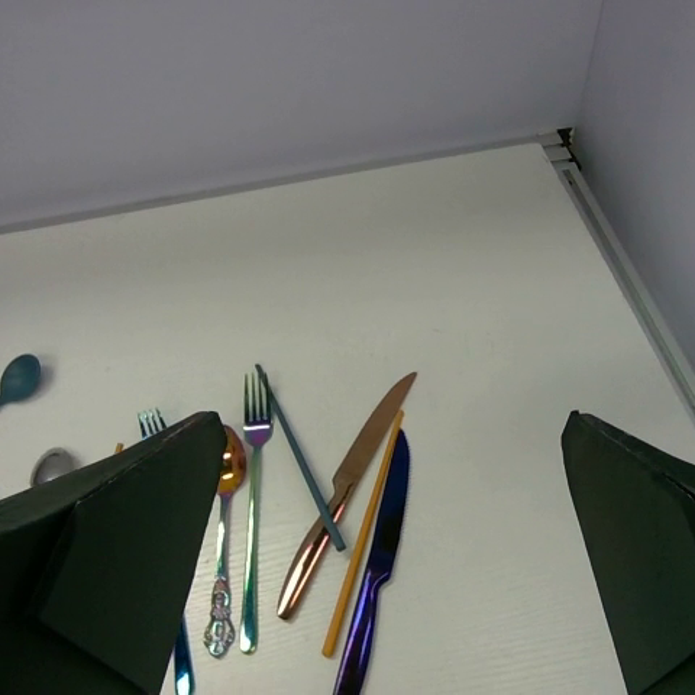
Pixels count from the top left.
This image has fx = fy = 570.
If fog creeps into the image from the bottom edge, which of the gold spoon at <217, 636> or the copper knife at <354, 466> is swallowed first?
The gold spoon.
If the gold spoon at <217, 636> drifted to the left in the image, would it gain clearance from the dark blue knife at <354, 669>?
Yes.
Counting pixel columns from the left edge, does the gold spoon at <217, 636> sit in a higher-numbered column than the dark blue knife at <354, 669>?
No.
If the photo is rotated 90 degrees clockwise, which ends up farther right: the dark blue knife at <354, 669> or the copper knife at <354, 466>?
The copper knife.
